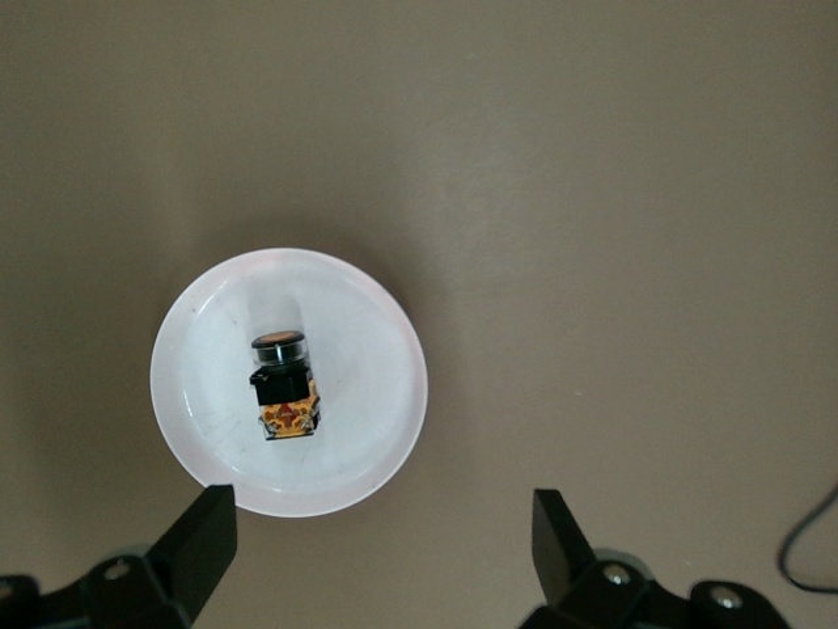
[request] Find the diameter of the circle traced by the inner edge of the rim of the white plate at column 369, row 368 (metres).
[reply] 0.176
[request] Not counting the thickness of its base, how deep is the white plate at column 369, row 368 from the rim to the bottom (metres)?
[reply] 0.013
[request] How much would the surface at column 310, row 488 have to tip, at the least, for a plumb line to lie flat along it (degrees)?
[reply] 69
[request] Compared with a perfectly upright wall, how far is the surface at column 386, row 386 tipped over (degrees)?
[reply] 83
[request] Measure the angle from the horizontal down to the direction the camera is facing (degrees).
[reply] 83
